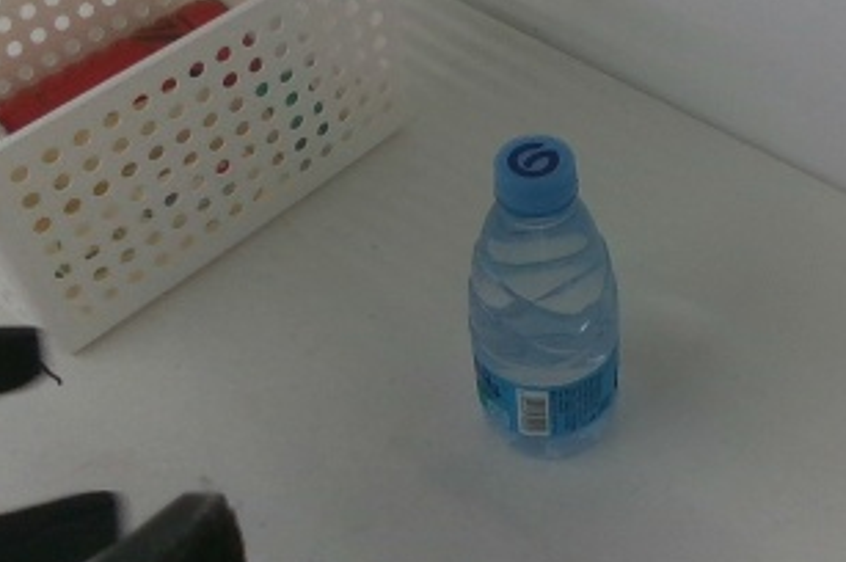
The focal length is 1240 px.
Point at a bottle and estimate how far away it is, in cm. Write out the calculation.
Location: (544, 301)
Endpoints: (469, 296), (615, 296)
Size in the image = 615 − 469 = 146 px
True size ≈ 6.0 cm
Depth = focal length × true size / size in the image = 1240 × 6.0 / 146 = 51.0 cm
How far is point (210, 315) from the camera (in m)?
0.632
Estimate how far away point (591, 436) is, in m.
0.570
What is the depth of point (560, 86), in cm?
75.4
